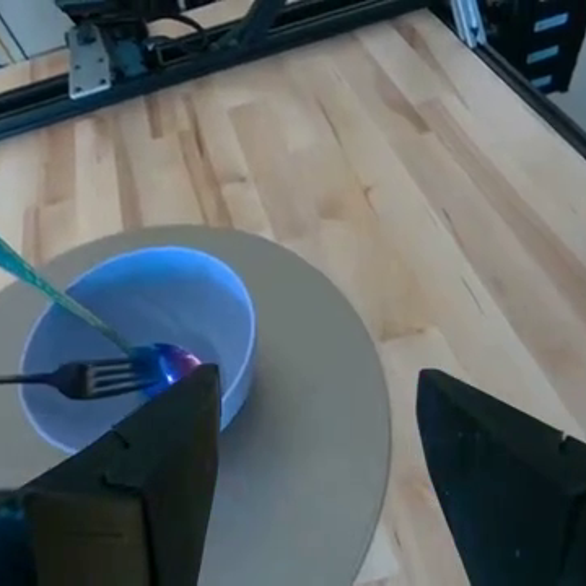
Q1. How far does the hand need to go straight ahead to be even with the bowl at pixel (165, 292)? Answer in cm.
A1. 26.2 centimeters along the approach axis.

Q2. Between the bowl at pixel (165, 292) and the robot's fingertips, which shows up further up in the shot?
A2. In the shot, the bowl at pixel (165, 292) appears further up.

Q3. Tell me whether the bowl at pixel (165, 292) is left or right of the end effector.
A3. It's left for the bowl at pixel (165, 292).

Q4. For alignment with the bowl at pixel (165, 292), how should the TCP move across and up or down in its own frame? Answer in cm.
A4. Shift 9.1 centimeters left and 7.0 centimeters down.

